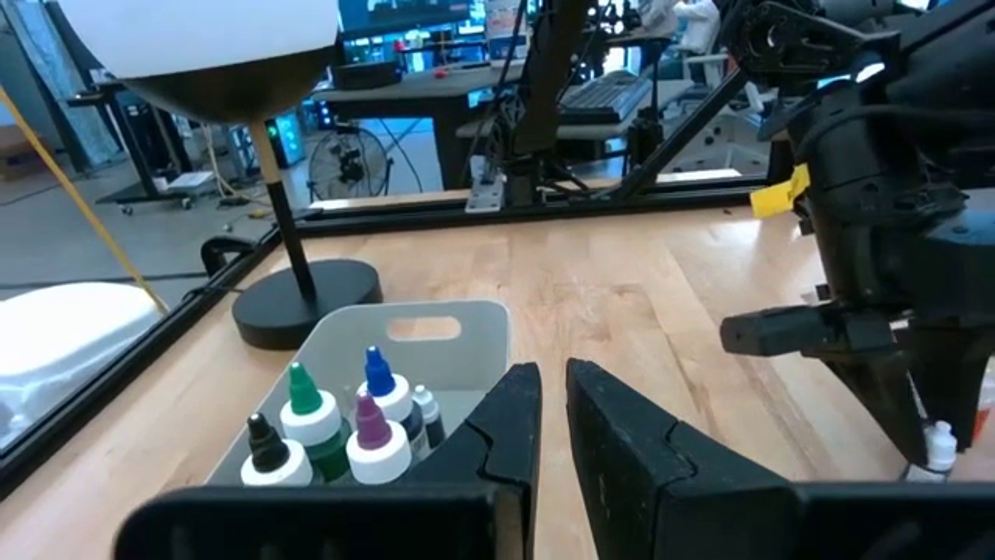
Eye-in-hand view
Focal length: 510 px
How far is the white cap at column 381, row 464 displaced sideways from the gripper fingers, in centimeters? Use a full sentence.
The sideways correction needed to align the end effector with the white cap at column 381, row 464 is 6.3 cm left.
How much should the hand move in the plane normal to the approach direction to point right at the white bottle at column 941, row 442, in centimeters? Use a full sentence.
In the gripper's frame, pointing the fingers straight at the white bottle at column 941, row 442 calls for a shift of 22.5 cm right and 11.5 cm down.
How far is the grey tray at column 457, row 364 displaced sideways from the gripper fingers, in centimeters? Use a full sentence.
The sideways correction needed to align the end effector with the grey tray at column 457, row 364 is 4.5 cm left.
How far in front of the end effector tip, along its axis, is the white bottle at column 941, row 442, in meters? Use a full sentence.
The axial distance from the jaws to the white bottle at column 941, row 442 is 0.127 m.
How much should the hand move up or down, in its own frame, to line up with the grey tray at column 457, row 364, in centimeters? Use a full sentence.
The TCP, moving up or down in the gripper frame to center on the grey tray at column 457, row 364, needs to go 13.7 cm down.
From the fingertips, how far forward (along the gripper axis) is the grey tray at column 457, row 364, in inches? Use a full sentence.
For the fingertips to be even with the grey tray at column 457, row 364, the arm must advance 9.9 in.
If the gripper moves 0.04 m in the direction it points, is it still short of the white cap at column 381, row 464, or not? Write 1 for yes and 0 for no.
1
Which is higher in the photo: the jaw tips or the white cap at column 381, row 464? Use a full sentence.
The jaw tips are higher in the photo.
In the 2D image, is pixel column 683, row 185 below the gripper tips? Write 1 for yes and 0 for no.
0.
